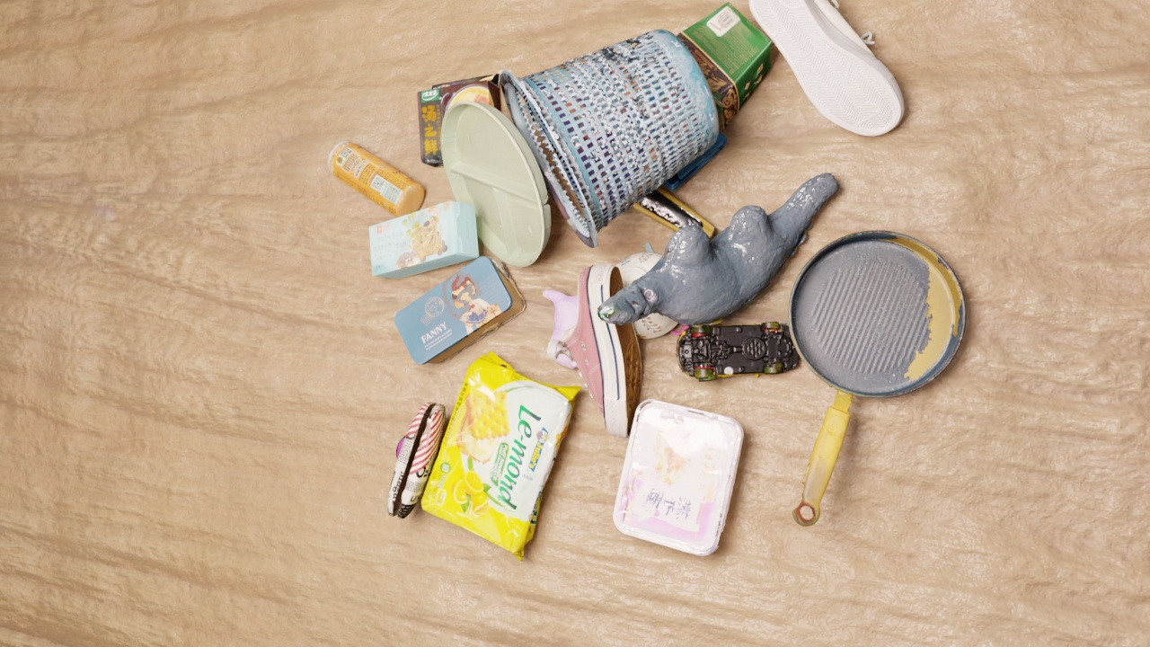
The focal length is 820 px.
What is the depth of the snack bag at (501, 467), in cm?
111.0
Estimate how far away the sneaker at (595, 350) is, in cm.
103.1
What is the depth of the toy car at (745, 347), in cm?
103.2
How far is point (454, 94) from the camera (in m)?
1.155
